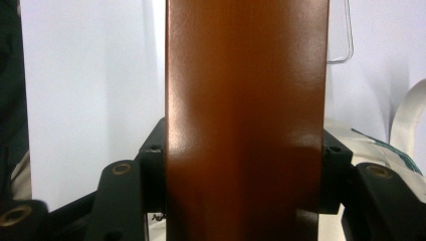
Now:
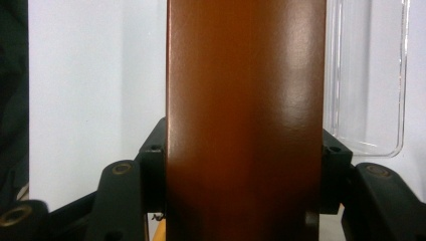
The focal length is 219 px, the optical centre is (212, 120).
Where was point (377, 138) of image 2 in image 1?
[340, 74]
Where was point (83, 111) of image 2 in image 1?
[78, 69]
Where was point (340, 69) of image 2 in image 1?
hidden
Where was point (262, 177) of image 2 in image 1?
moved
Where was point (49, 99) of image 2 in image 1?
[44, 60]
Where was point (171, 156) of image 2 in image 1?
moved
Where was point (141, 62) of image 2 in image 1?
[128, 22]
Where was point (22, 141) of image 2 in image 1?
[14, 116]
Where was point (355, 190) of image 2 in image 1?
on the gripper
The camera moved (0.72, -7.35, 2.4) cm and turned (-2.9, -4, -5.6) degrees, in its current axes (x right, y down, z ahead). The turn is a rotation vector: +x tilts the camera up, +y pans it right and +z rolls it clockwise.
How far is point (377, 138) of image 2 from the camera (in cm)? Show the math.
Match in image 1: (340, 74)
Lens distortion: small
With the camera's turn undone = (340, 74) rotated by (2.9, 4, 5.6) degrees = (368, 74)
Shift in y = 74 - 138 = -64 px
Pixels from centre = 74 - 120 = -46 px
Depth = (focal length × move down - pixels from centre × move ahead) / shift = (219 × (-7.35) - (-46) × 2.4) / (-64) = (-1609.65 - (-110.4)) / (-64) = -1499.25 / (-64) = 23.4 cm
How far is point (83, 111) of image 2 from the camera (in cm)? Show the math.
Match in image 1: (78, 69)
Lens distortion: small
With the camera's turn undone = (78, 69) rotated by (2.9, 4, 5.6) degrees = (102, 48)
Shift in y = 48 - 111 = -63 px
Pixels from centre = 48 - 120 = -72 px
Depth = (focal length × move down - pixels from centre × move ahead) / shift = (219 × (-7.35) - (-72) × 2.4) / (-63) = (-1609.65 - (-172.8)) / (-63) = -1436.85 / (-63) = 22.8 cm
